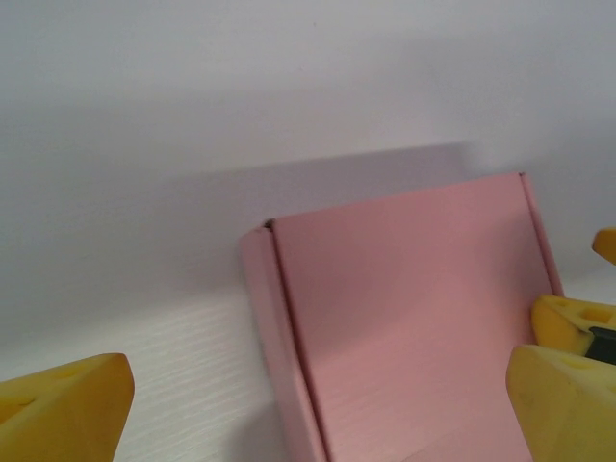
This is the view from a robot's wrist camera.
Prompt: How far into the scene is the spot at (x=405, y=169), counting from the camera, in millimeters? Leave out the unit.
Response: 228

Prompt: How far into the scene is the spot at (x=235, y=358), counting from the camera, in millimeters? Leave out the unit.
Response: 168

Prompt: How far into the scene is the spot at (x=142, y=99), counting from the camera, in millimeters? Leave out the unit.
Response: 169

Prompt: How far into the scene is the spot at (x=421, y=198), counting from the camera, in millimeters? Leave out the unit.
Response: 156

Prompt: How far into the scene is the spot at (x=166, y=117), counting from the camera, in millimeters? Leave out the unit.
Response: 173

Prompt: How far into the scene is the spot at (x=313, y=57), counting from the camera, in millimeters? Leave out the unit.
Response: 213

